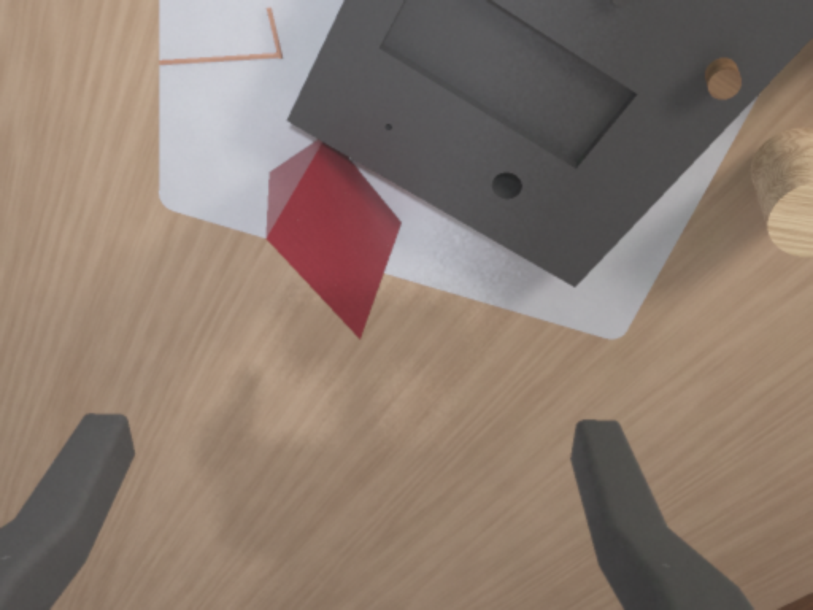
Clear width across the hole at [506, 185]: 1.8 cm
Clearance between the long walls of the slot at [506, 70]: 5.4 cm
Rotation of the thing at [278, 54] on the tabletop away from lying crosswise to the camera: 8°
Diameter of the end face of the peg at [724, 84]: 1.6 cm
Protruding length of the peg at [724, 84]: 1.5 cm
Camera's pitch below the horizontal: 49°
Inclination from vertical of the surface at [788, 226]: 90°
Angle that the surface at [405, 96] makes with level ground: 0°
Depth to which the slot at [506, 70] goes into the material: 0.9 cm
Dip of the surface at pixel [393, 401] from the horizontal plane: 0°
